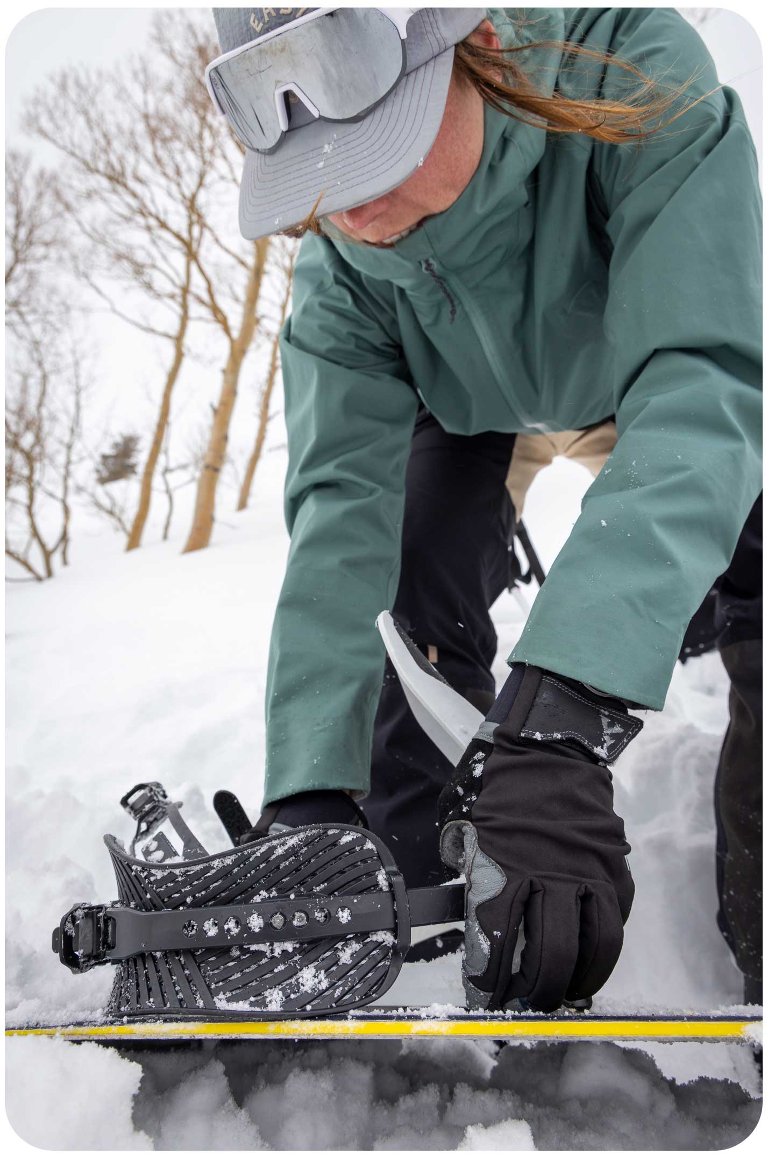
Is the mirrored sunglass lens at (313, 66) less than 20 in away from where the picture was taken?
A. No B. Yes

A

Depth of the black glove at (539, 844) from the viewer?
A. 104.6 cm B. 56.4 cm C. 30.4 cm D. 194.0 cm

B

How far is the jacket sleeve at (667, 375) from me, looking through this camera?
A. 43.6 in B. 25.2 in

B

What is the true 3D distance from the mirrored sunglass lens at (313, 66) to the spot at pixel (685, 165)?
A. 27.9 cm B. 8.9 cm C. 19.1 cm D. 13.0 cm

A

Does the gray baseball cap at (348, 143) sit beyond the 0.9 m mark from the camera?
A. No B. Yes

A

